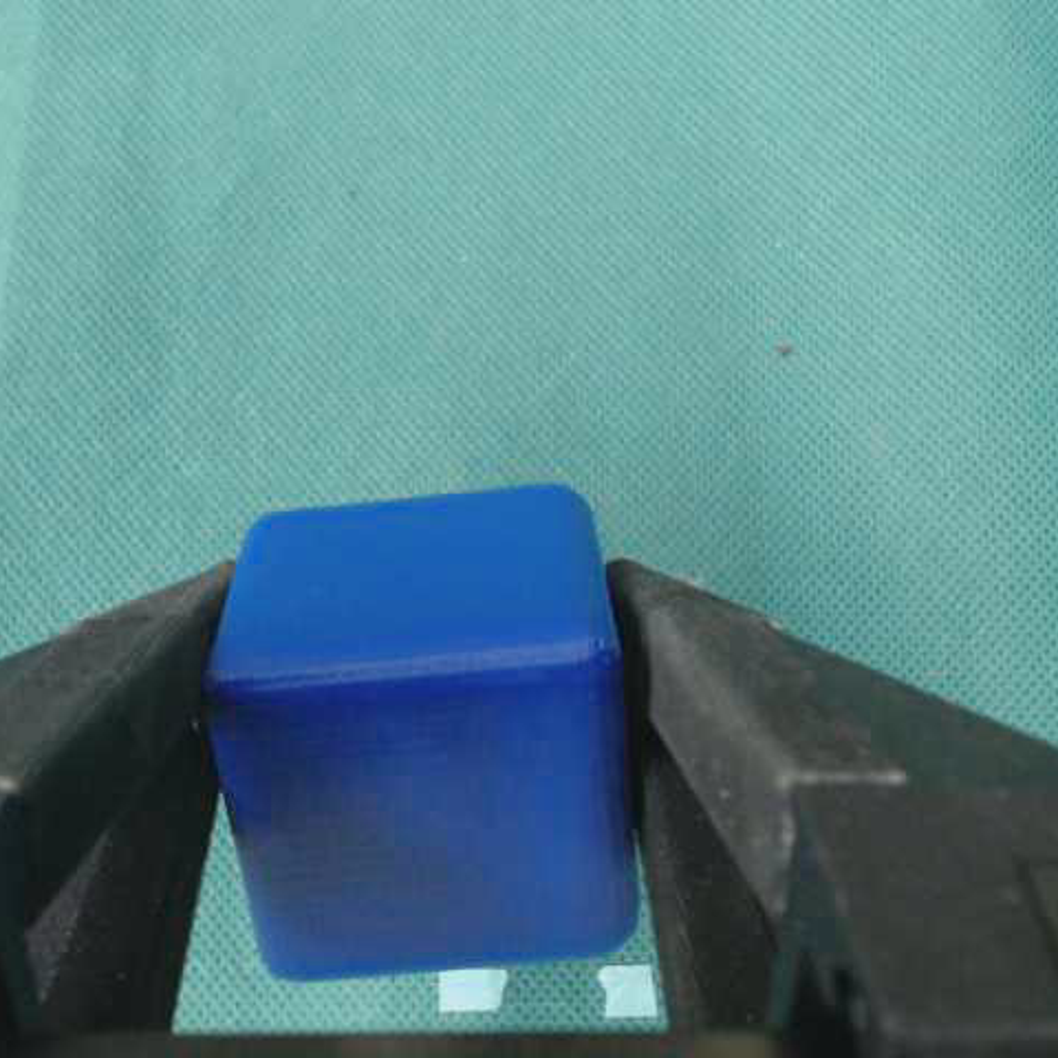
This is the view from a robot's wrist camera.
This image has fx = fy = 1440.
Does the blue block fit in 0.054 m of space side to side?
Yep
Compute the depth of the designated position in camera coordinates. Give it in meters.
0.195 m
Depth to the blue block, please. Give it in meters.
0.133 m
